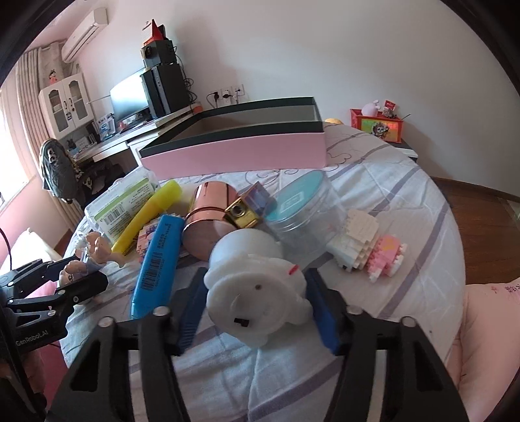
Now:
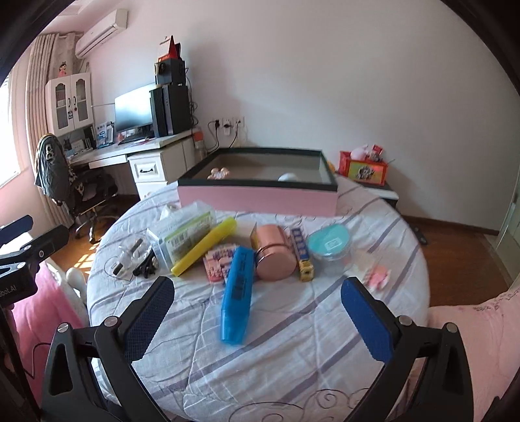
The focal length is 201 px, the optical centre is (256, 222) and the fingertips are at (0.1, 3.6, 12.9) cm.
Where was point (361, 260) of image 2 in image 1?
[357, 226]
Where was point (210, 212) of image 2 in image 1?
[148, 178]
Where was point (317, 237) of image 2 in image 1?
[282, 194]
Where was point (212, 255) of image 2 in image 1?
[145, 230]
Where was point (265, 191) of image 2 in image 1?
[231, 144]
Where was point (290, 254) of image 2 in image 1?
[222, 221]
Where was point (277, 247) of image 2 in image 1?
[206, 211]
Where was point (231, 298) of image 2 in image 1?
[140, 288]
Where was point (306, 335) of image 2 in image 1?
[240, 354]
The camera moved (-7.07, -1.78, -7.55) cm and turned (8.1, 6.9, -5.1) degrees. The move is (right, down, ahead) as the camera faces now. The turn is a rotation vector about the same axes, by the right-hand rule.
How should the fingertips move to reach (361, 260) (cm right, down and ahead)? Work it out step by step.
Match in image 1: (357, 226)
Lens distortion: too large to triangulate
Estimated depth ≈ 20.0 cm
Right of the camera ≈ 11.8 cm
Down from the camera ≈ 4.2 cm
From the fingertips = (right, down, depth) - fingertips = (11.8, 4.2, 20.0) - (0.1, 3.6, 12.9) = (11.7, 0.6, 7.1) cm
Would the fingertips close on that exact spot? no
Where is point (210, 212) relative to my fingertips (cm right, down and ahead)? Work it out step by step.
Match in image 1: (148, 178)
Lens distortion: too large to triangulate
Estimated depth ≈ 24.9 cm
Right of the camera = (x - centre x) · depth / focal length = (210 - 256) · 24.9 / 201 = -5.7 cm
Down from the camera = (y - centre y) · depth / focal length = (212 - 222) · 24.9 / 201 = -1.2 cm
From the fingertips = (right, down, depth) - fingertips = (-5.7, -1.2, 24.9) - (0.1, 3.6, 12.9) = (-5.8, -4.8, 12.0) cm
Would the fingertips close on that exact spot? no
